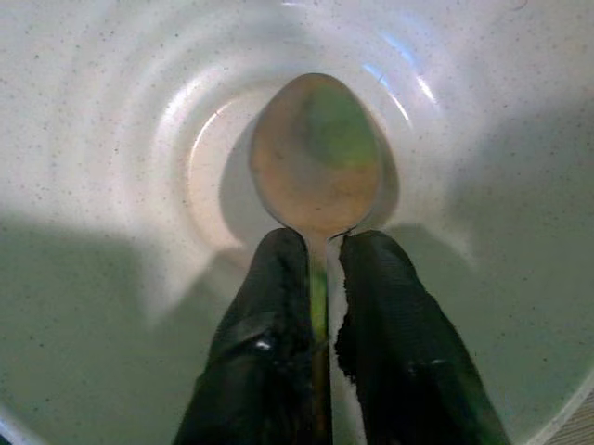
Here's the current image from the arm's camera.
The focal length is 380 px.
[request] Depth to the spot at <329, 55>, please.
[reply] approx. 125mm
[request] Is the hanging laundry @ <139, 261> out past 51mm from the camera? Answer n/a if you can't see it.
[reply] n/a
[request] Does the photo show a metal spoon?
[reply] yes
